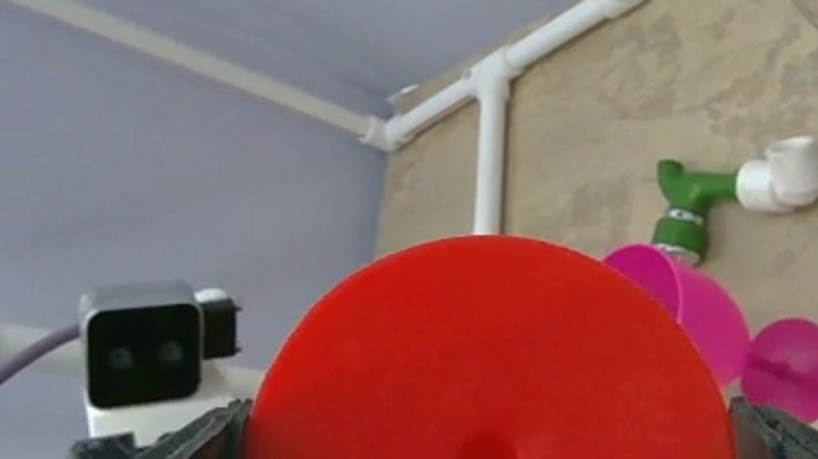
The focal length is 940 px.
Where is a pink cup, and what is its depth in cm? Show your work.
Location: (687, 281)
Endpoints: (636, 246), (745, 362)
Apparent size = sqrt((745 - 636)^2 + (362 - 246)^2) = 159 px
Physical size ≈ 9.2 cm
Depth = focal length * physical size / apparent size = 940 * 9.2 / 159 = 54.4 cm
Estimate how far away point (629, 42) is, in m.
0.851
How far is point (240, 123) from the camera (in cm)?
103.7
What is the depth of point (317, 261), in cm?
106.0
